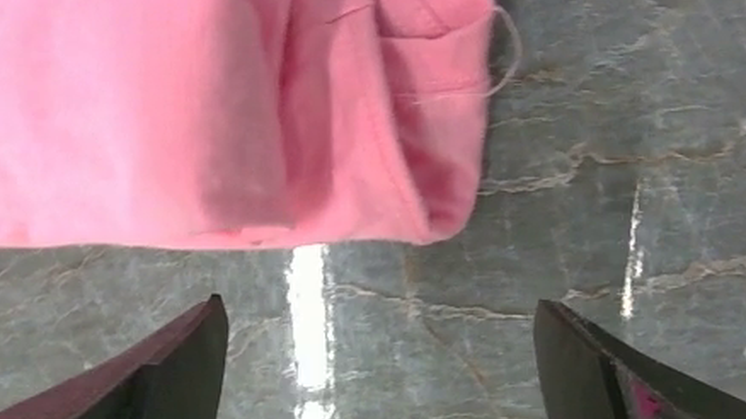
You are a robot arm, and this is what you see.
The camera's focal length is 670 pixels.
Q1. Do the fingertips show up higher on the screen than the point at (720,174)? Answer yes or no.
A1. no

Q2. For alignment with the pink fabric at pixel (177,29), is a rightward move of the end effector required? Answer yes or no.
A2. no

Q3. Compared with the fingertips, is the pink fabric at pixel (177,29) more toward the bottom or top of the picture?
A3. top

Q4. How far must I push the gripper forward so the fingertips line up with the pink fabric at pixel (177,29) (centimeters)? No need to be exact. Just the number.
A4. 6

